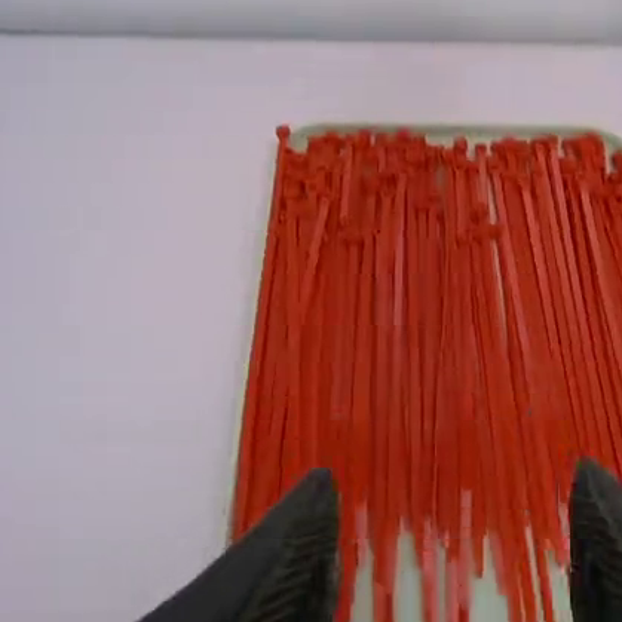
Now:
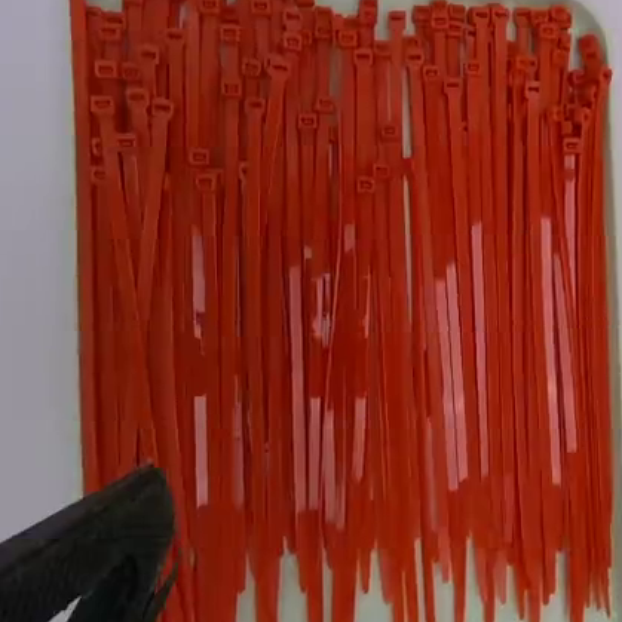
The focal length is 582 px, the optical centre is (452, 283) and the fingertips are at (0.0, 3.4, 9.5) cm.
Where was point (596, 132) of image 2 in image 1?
out of view
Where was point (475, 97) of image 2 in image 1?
[540, 187]
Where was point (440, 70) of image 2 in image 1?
[513, 175]
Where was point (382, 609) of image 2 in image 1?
[497, 600]
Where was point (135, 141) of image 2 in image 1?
[308, 212]
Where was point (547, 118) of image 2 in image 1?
[595, 196]
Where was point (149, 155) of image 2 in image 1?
[315, 220]
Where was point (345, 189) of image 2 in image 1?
[449, 243]
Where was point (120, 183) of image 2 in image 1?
[295, 236]
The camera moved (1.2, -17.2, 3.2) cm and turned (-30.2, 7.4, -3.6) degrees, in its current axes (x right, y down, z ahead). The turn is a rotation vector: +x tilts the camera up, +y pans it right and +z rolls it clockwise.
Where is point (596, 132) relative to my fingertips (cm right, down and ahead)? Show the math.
Same point in image 1: out of view, so can't triangulate
Depth ~ 31.3 cm
Right of the camera = (x - centre x) * depth / focal length = (596 - 452) * 31.3 / 582 = 7.7 cm
Down from the camera = (y - centre y) * depth / focal length = (132 - 283) * 31.3 / 582 = -8.1 cm
Offset = (right, down, depth) - fingertips = (7.7, -8.1, 31.3) - (0.0, 3.4, 9.5) = (7.7, -11.5, 21.8) cm
Would closing now pinch that exact spot? no
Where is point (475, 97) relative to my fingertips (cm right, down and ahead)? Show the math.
Same point in image 1: (540, 187)
Lens distortion: small
With the camera's turn undone = (540, 187) rotated by (30.2, -7.4, 3.6) degrees = (495, -188)
Parallax in y = -188 - 97 = -285 px
Pixels from centre = -188 - 283 = -471 px
Depth = (focal length * move down - pixels from centre * move ahead) / parallax = (582 * (-17.2) - (-471) * 3.2) / (-285) = (-10010.4 - (-1507.2)) / (-285) = -8503.2 / (-285) = 29.8 cm
Right of the camera = (x - centre x) * depth / focal length = (475 - 452) * 29.8 / 582 = 1.2 cm
Down from the camera = (y - centre y) * depth / focal length = (97 - 283) * 29.8 / 582 = -9.5 cm
Offset = (right, down, depth) - fingertips = (1.2, -9.5, 29.8) - (0.0, 3.4, 9.5) = (1.2, -12.9, 20.3) cm
Would closing now pinch that exact spot? no
